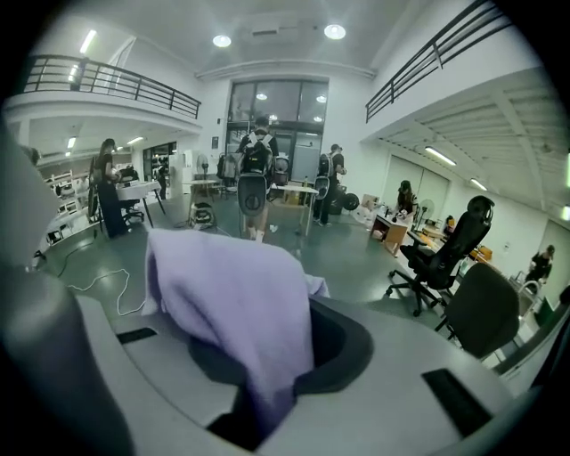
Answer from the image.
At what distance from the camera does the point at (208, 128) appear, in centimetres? Roughly 423.3 centimetres
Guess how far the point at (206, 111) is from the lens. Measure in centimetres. Roughly 397.0 centimetres
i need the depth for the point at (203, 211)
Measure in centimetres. Roughly 237.8 centimetres
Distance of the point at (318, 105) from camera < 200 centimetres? No
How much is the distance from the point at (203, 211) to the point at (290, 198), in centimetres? Roughly 266.3 centimetres
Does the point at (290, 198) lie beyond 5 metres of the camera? No
